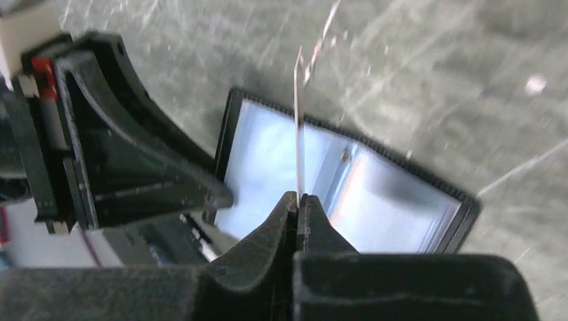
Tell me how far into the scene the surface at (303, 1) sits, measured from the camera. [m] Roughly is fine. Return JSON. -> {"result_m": 0.24}
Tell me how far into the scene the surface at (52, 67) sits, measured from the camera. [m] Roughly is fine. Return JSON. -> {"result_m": 0.19}
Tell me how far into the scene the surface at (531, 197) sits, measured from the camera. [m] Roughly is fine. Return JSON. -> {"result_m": 0.16}
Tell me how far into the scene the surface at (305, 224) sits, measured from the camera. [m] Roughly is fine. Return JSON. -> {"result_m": 0.11}
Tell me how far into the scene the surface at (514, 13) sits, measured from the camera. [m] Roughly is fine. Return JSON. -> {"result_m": 0.16}
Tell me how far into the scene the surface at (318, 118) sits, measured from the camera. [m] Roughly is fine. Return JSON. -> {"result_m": 0.24}
